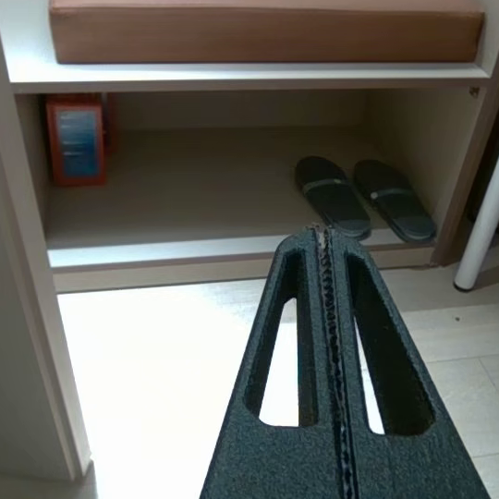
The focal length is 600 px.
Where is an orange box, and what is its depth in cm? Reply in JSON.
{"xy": [76, 139], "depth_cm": 117.5}
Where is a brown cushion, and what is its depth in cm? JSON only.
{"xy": [261, 1], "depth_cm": 90.6}
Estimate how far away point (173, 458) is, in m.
0.896
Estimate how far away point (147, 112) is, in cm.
142.2
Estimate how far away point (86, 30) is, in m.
0.866
